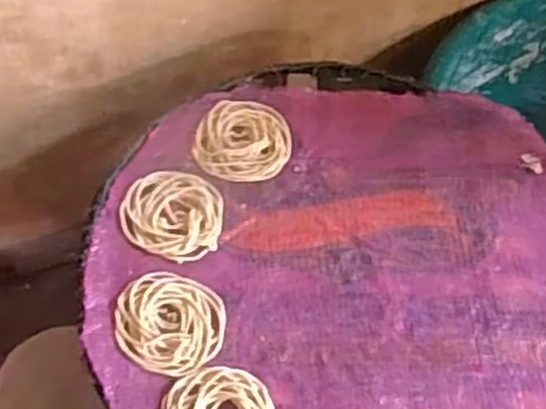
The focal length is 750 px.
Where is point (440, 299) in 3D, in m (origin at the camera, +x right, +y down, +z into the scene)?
(0.115, 0.066, 0.522)

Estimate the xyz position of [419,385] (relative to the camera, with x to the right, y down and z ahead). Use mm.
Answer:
(94, 117, 486)

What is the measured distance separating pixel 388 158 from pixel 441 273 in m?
0.102

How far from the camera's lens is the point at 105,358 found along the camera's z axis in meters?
0.469

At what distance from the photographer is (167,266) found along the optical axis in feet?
1.695

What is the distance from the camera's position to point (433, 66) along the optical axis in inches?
29.94

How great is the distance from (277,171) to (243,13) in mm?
168

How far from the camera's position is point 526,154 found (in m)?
0.585

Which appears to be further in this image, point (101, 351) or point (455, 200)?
point (455, 200)

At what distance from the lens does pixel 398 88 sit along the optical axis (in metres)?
0.617

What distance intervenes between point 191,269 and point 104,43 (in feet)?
0.665

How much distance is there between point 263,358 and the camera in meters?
0.487

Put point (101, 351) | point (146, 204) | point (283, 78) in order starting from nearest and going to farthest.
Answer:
point (101, 351)
point (146, 204)
point (283, 78)

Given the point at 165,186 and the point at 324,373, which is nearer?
the point at 324,373

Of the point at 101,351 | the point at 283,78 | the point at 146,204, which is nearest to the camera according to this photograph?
the point at 101,351

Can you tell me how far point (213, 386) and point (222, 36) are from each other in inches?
12.87

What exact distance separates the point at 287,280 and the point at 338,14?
1.006ft

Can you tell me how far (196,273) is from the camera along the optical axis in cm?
51.5

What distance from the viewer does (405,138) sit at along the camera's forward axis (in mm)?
594

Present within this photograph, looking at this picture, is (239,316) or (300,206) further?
(300,206)

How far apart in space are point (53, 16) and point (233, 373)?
0.951 ft

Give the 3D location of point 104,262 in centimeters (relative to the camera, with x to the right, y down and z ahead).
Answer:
(-11.5, 3.9, 50.8)

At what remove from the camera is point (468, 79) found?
2.826 ft
